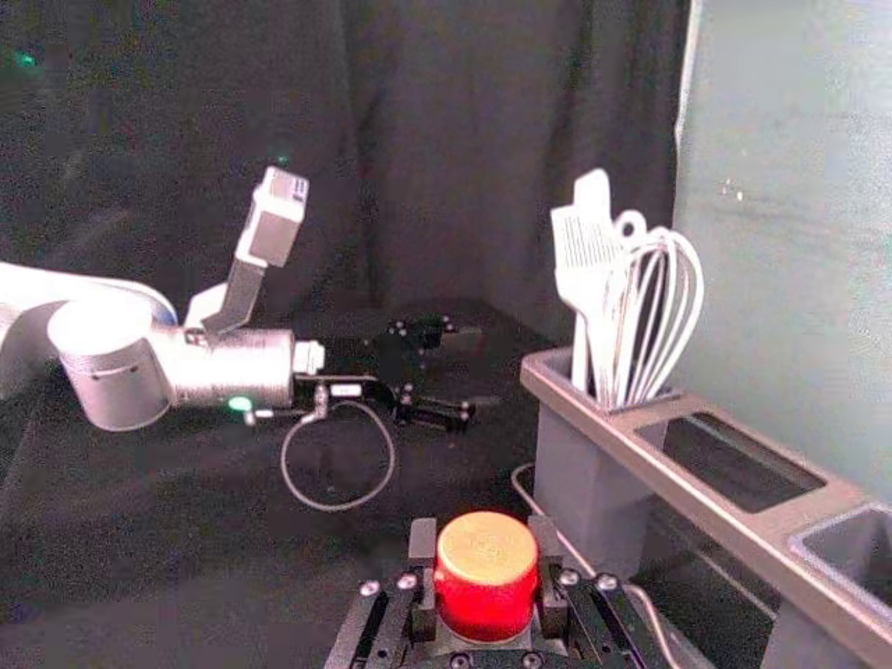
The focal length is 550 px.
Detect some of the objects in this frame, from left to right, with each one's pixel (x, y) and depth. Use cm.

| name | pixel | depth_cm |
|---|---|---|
| white spatula | [591, 190] | 30.6 |
| gray utensil holder | [594, 499] | 28.4 |
| gray utensil holder | [853, 549] | 19.8 |

